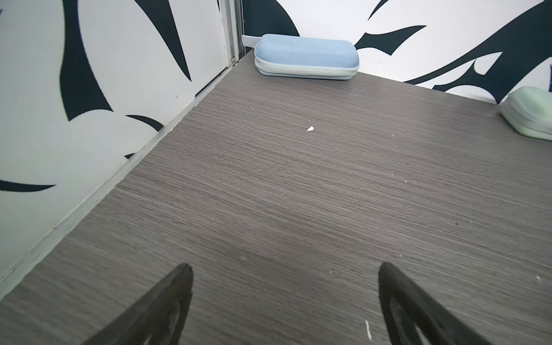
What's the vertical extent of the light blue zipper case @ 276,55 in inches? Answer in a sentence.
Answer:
Its top is 1.7in up.
